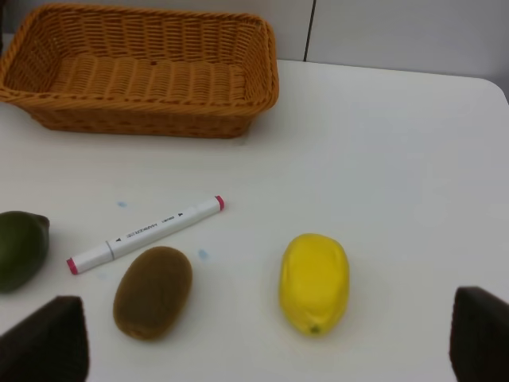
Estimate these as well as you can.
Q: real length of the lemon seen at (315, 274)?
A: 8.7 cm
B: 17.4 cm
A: A
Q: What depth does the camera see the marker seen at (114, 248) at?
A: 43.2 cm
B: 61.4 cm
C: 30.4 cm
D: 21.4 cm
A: A
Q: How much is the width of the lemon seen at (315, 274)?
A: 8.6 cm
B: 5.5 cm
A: B
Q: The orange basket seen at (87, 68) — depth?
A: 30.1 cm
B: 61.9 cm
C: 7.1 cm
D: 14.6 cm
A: B
